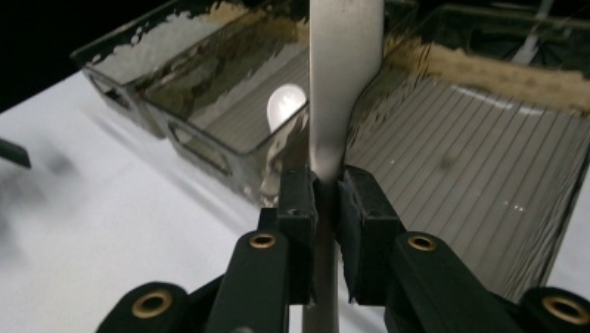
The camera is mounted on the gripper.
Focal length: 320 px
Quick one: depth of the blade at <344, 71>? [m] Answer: 0.089 m or so.
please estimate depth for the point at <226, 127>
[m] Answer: The camera is 0.370 m from the point at <226, 127>.
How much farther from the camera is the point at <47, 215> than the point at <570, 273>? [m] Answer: The point at <47, 215> is farther by 0.118 m.
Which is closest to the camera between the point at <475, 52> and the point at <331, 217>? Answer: The point at <331, 217> is closer to the camera.
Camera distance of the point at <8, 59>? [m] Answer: 0.598 m.
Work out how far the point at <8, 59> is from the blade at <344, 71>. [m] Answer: ~0.775 m
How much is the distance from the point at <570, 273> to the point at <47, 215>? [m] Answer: Best guess: 0.452 m.
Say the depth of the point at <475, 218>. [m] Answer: Looks like 0.245 m.
